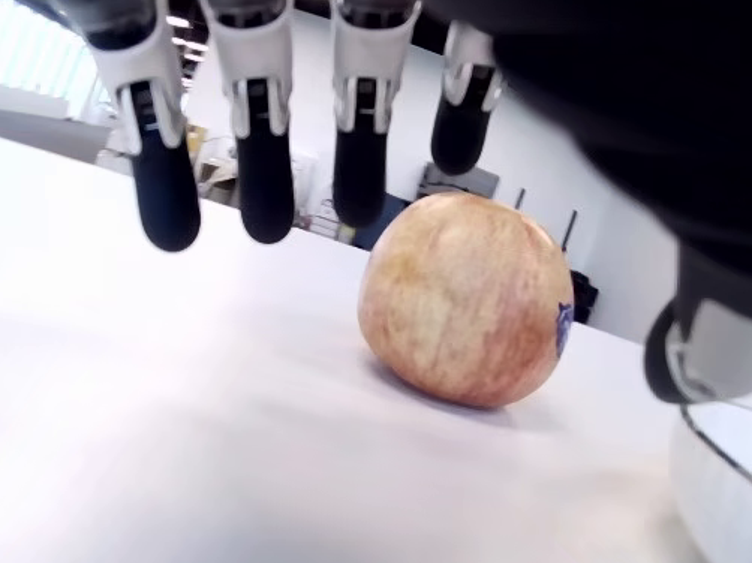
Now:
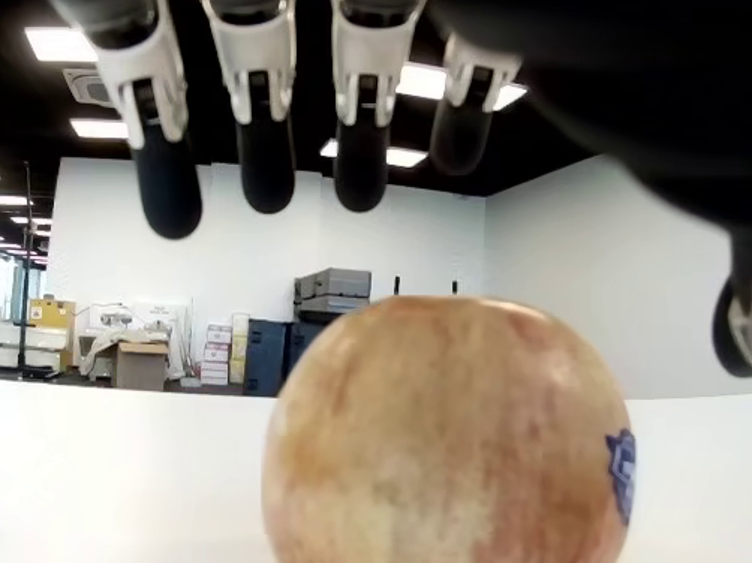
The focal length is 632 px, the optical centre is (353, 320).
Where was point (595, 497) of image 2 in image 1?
[547, 331]
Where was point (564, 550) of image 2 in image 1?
[526, 353]
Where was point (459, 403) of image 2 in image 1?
[495, 261]
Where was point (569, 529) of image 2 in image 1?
[531, 343]
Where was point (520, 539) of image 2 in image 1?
[505, 337]
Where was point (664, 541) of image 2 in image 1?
[614, 420]
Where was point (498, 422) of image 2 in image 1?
[510, 276]
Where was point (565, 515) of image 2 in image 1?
[531, 335]
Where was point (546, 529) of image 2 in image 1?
[519, 337]
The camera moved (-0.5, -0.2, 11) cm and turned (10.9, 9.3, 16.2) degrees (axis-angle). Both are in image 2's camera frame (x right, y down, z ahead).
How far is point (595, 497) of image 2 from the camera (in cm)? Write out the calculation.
In image 1: (547, 331)
Lens distortion: too large to triangulate
Depth ~ 9.9 cm
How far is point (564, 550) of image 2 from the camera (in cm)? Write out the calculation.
In image 1: (526, 353)
Lens distortion: too large to triangulate
Depth ~ 9.6 cm
